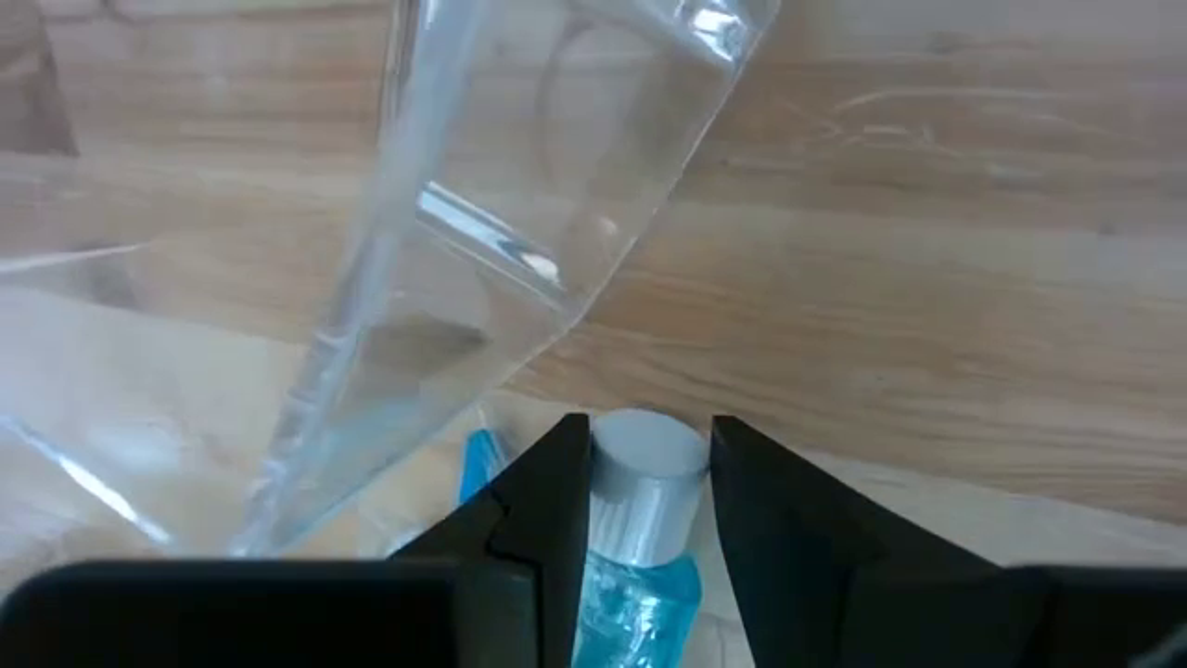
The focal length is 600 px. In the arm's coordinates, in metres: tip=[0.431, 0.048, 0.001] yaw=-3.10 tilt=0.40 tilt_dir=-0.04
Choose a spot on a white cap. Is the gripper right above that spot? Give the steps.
White cap: pixel (650, 448)
Going straight down, the gripper lands at: (651, 437)
Error right in the image ≈ 0.001 m
Error up in the image ≈ 0.000 m
Image right, in the arm's axes = (cos(yaw), sin(yaw)) = (cos(-3.10), sin(-3.10)) = (-0.999, -0.042)
Image up, in the arm's axes = (-sin(yaw), cos(yaw)) = (0.042, -0.999)
Move = error right × image right + error up × image up = 0.001 × (-0.999, -0.042) + 0.000 × (0.042, -0.999) = (-0.001, 0.000) m
Goal = tip + move = (0.431, 0.048) + (-0.001, 0.000) = (0.430, 0.048) m
Length of the move = √((-0.001)² + 0.000²) = 0.001 m
Lined up (within 0.02 m)? 0.001 < 0.02, so yes
